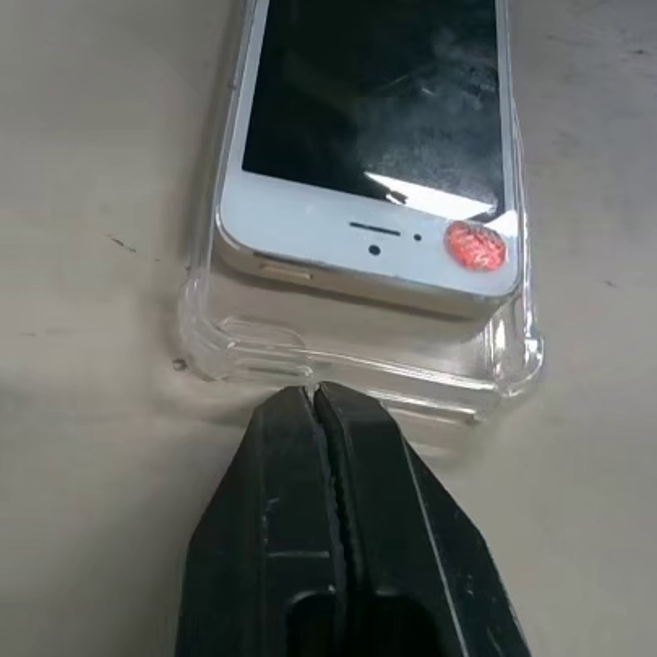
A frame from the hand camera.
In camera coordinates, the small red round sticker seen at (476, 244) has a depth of 11.4 cm.
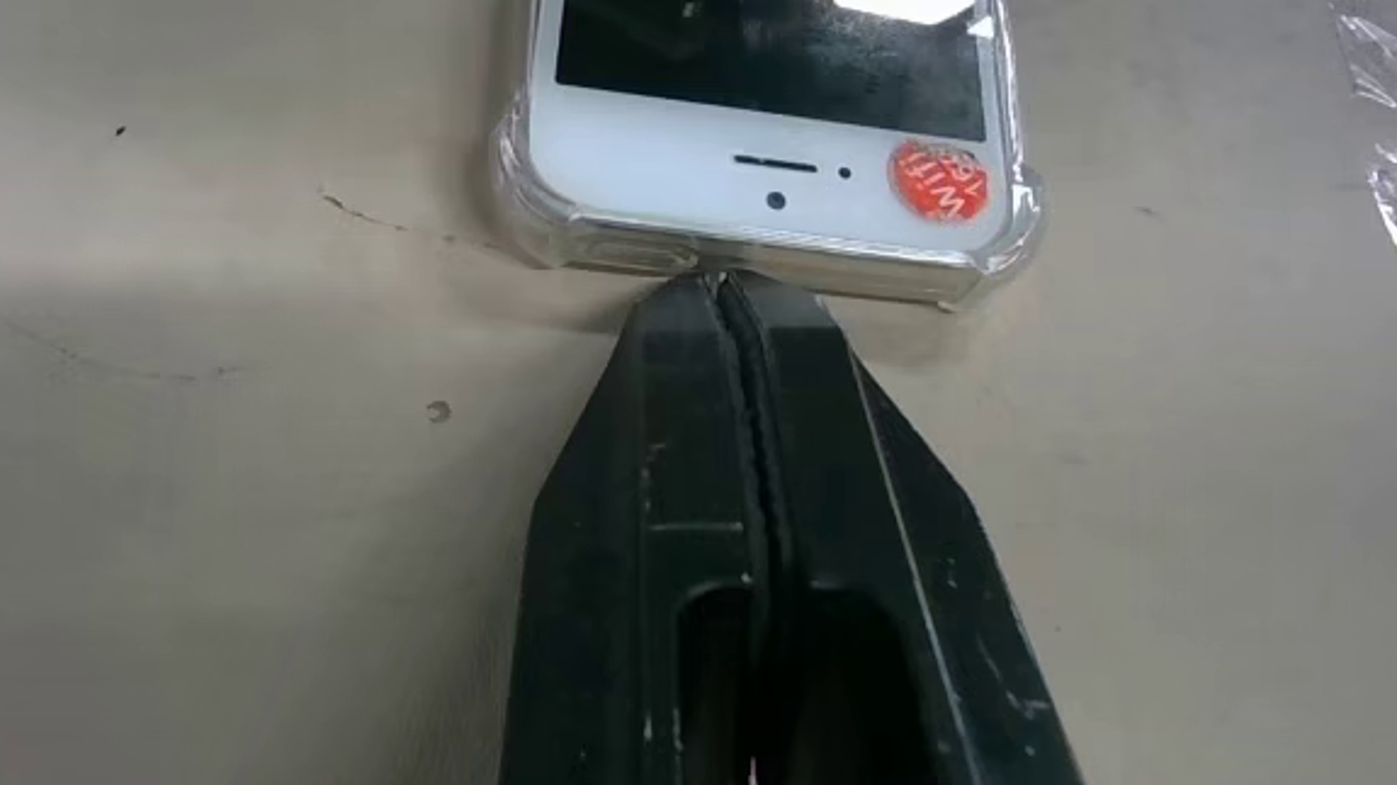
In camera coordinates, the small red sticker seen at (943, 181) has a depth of 10.7 cm.
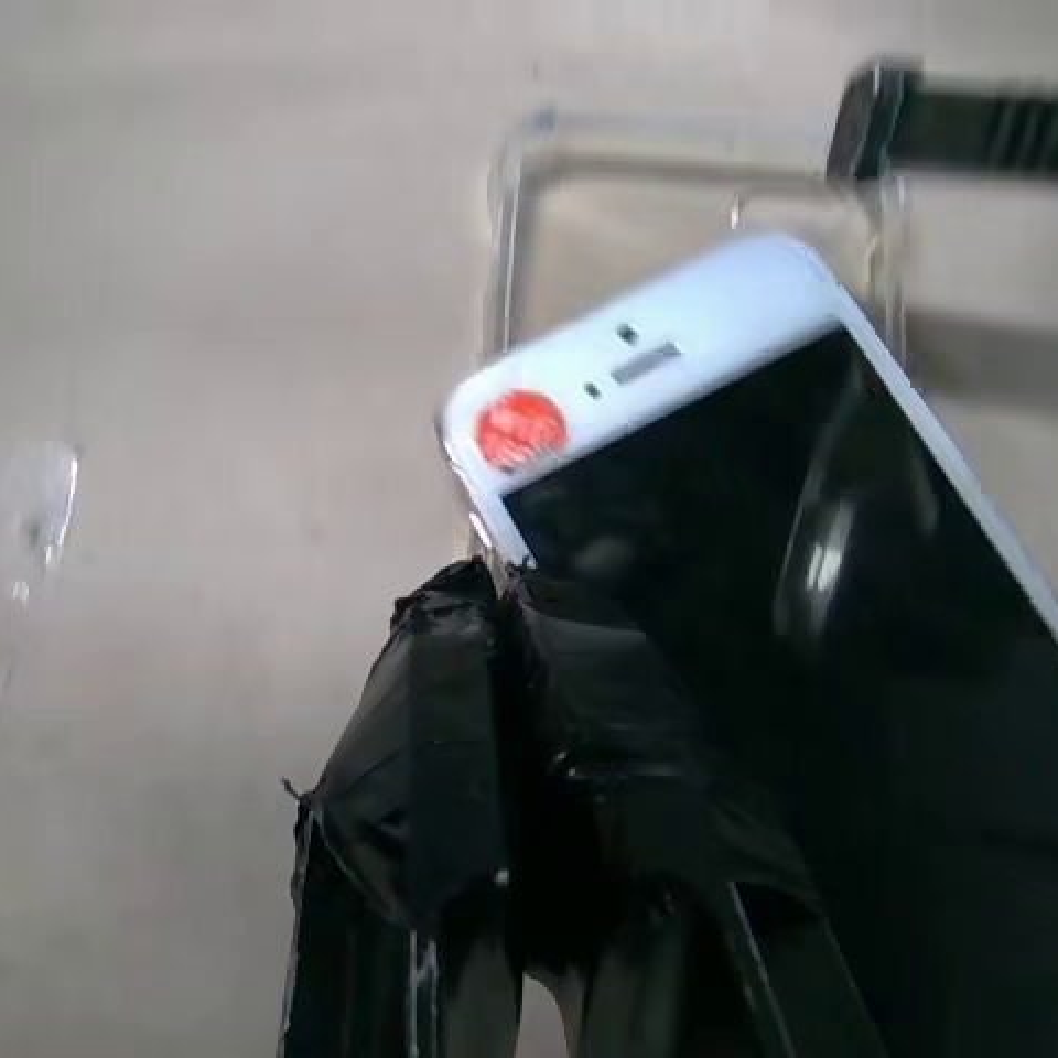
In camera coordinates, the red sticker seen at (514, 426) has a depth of 11.2 cm.
